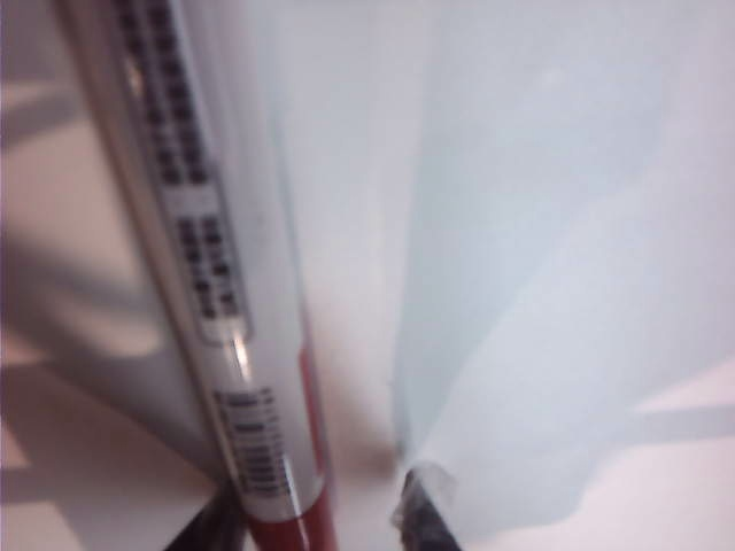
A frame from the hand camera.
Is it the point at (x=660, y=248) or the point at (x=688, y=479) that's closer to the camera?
the point at (x=660, y=248)
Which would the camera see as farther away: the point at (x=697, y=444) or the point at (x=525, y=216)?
the point at (x=697, y=444)
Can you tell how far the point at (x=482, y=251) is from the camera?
about 80 mm
